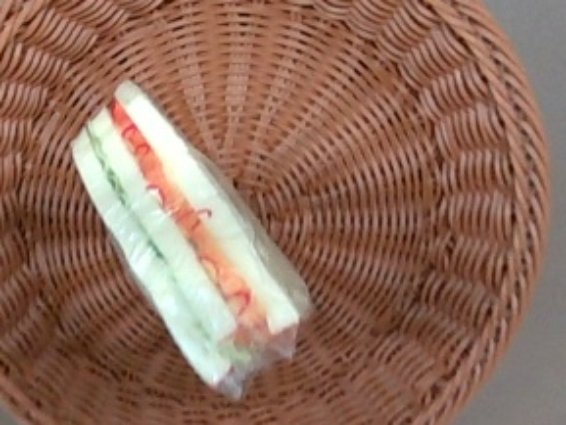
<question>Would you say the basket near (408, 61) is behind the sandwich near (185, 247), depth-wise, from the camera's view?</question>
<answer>Yes</answer>
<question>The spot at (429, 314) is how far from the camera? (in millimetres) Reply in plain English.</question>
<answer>The estimated depth of the spot at (429, 314) from the camera is 409 mm.</answer>
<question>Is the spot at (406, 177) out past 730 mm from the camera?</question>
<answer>No</answer>
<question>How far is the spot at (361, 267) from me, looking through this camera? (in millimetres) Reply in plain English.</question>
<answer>Measured from the camera, the spot at (361, 267) is 412 mm away.</answer>
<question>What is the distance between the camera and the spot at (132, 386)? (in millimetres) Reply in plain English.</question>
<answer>The image puts the spot at (132, 386) at a depth of 414 mm.</answer>
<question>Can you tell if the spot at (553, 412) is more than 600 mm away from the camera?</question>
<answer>No</answer>
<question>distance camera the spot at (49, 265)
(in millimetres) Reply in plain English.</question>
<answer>Measured from the camera, the spot at (49, 265) is 397 mm away.</answer>
